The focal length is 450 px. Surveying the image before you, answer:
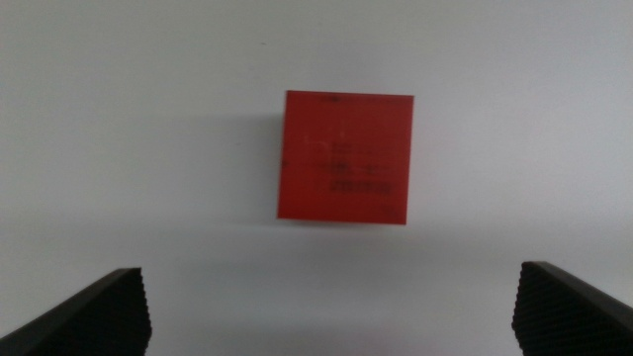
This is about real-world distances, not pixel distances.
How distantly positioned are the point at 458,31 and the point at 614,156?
0.323ft

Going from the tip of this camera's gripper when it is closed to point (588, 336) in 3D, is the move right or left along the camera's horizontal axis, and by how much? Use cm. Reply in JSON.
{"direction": "right", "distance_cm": 4.8}

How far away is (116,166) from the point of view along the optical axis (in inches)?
8.86

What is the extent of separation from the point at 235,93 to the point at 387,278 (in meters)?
0.119

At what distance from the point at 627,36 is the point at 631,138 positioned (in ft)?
0.169

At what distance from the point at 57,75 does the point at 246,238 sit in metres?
0.126

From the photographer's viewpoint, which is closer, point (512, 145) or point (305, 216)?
point (305, 216)

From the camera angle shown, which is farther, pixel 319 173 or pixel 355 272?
pixel 355 272

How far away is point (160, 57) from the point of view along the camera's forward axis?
22.7 centimetres

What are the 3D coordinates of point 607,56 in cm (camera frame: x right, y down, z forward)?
(14.8, -6.1, 22.2)

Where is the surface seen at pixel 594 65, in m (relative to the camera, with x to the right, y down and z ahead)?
(0.141, -0.057, 0.222)

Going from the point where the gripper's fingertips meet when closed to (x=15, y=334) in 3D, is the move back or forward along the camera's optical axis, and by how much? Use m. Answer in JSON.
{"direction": "back", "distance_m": 0.036}

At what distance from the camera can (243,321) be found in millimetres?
221

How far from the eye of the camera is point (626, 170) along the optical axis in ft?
0.721

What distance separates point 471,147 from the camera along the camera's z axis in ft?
0.728

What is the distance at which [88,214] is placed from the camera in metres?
0.224

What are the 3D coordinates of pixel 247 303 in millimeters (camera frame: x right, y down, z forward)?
(-31, 61, 221)

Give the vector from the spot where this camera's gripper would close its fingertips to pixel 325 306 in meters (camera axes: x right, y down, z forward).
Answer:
(0.001, 0.030, 0.102)

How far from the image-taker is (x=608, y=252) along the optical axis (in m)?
0.219

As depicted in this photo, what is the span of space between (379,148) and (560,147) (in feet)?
0.361

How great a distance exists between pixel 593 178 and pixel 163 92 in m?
0.217

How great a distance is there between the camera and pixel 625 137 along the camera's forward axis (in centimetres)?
22.0

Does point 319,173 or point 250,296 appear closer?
point 319,173

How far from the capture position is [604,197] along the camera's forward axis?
220mm

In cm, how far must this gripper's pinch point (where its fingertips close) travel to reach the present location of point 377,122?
7.7
